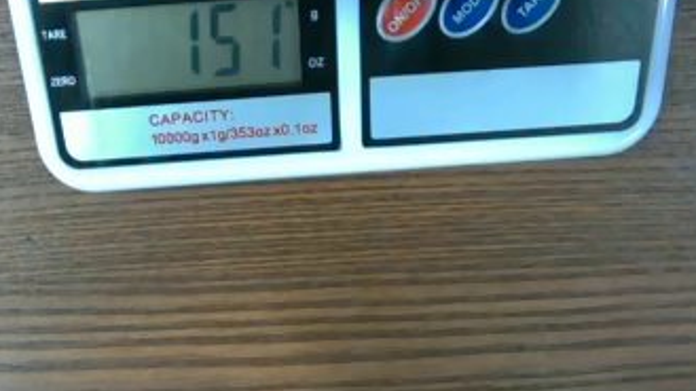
Q: If the image were mistakenly rotated a full 360 degrees, which side of centre would the display land on, right or left?
A: Left
Q: For a person standing where the camera is and facing the same way, which hand, right or left, is nearer to the scale seen at (460, 45)?
A: Right
Q: To tow the display further from the centre of the photo, which side of it should the rope be tied to, left or right?
A: Left
